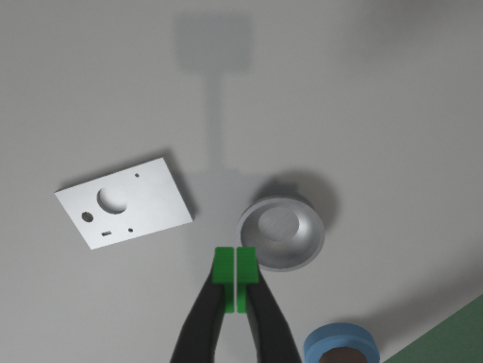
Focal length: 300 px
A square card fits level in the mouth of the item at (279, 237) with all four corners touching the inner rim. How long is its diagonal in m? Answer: 0.077
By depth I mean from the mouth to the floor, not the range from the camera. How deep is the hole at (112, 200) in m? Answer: 0.007
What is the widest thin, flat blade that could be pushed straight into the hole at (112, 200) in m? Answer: 0.032
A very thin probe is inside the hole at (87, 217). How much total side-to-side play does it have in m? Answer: 0.013
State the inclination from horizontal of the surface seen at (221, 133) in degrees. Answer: 0
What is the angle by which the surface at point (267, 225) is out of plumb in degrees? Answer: 90
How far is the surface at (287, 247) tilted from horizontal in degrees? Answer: 30
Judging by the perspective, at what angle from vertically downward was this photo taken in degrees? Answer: 25
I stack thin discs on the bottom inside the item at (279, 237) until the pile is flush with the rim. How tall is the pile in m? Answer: 0.022
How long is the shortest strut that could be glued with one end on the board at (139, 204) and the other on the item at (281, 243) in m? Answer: 0.046
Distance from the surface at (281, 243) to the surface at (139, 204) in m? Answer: 0.154
